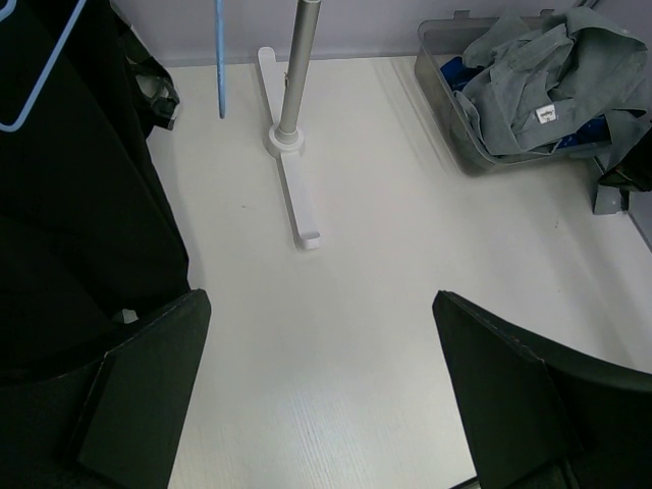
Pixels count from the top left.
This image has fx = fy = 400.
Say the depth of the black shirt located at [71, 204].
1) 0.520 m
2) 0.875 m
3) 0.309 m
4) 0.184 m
3
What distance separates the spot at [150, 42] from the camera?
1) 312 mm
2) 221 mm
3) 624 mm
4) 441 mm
3
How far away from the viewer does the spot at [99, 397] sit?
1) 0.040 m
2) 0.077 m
2
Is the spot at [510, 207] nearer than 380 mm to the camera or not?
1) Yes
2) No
2
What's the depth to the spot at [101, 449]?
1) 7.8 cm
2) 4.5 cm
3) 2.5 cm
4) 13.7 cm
1
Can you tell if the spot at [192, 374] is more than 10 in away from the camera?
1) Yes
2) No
2
